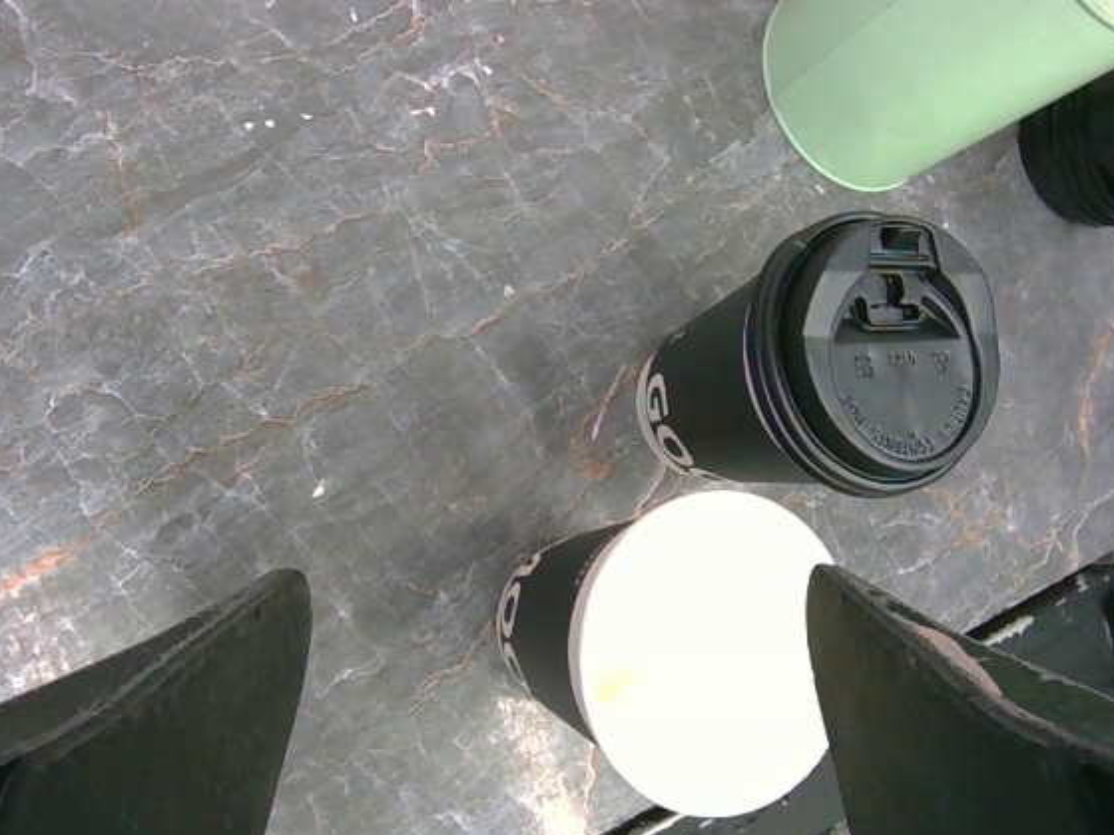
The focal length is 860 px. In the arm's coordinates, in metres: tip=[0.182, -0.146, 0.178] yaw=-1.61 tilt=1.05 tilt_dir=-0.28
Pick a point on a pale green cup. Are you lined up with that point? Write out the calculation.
Pale green cup: at (901, 78)
Going straight down, the gripper lands at: (374, 586)
Offset right in the image ≈ 0.192 m
Offset up in the image ≈ 0.199 m
Image right, in the arm's axes = (cos(yaw), sin(yaw)) = (cos(-1.61), sin(-1.61)) = (-0.039, -0.999)
Image up, in the arm's axes = (-sin(yaw), cos(yaw)) = (0.999, -0.039)
Move = offset right × image right + offset up × image up = 0.192 × (-0.039, -0.999) + 0.199 × (0.999, -0.039) = (0.191, -0.200) m
Target = tip + move = (0.182, -0.146) + (0.191, -0.200) = (0.373, -0.346) m
Length of the move = √(0.191² + (-0.200)²) = 0.277 m
Lined up (within 0.02 m)? 0.277 ≥ 0.02, so no
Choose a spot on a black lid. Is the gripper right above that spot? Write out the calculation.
Black lid: at (889, 327)
Going straight down, the gripper lands at: (374, 586)
Offset right in the image ≈ 0.133 m
Offset up in the image ≈ 0.076 m
Image right, in the arm's axes = (cos(yaw), sin(yaw)) = (cos(-1.61), sin(-1.61)) = (-0.039, -0.999)
Image up, in the arm's axes = (-sin(yaw), cos(yaw)) = (0.999, -0.039)
Move = offset right × image right + offset up × image up = 0.133 × (-0.039, -0.999) + 0.076 × (0.999, -0.039) = (0.071, -0.136) m
Target = tip + move = (0.182, -0.146) + (0.071, -0.136) = (0.253, -0.282) m
Length of the move = √(0.071² + (-0.136)²) = 0.153 m
Lined up (within 0.02 m)? 0.153 ≥ 0.02, so no
